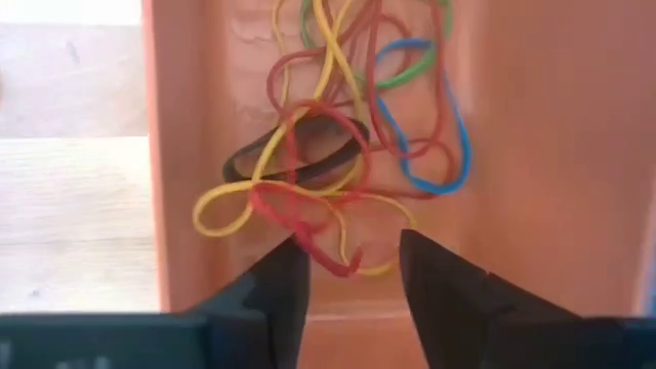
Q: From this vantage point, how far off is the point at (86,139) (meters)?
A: Close to 0.148m.
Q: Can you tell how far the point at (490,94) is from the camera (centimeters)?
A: 14.7cm, roughly.
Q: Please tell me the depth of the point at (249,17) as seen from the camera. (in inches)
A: Its depth is about 5.6in.
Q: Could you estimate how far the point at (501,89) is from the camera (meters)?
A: 0.141m, roughly.
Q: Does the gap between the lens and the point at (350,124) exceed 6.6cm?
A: Yep
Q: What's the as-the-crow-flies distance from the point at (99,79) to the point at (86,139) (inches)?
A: Straight line: 1.1in.
